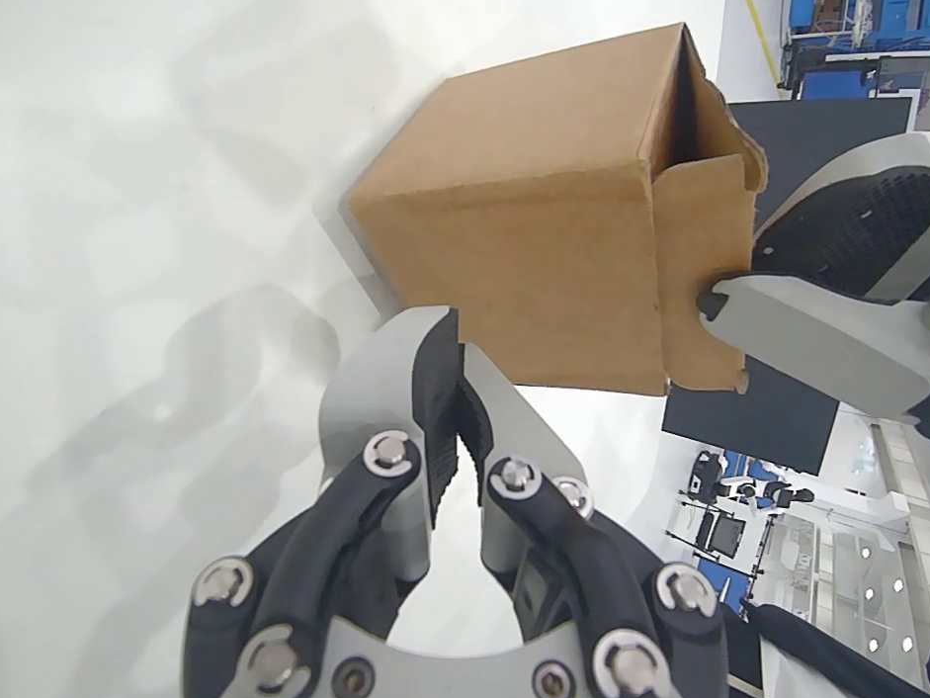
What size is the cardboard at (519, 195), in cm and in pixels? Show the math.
Real size ≈ 10.1 cm
Endpoints: (360, 182), (752, 216)
Size in pixels = √((752 − 360)² + (216 − 182)²) = 393 px
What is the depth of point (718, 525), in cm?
555.8
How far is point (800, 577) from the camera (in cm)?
535.1
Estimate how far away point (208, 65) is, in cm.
10.7
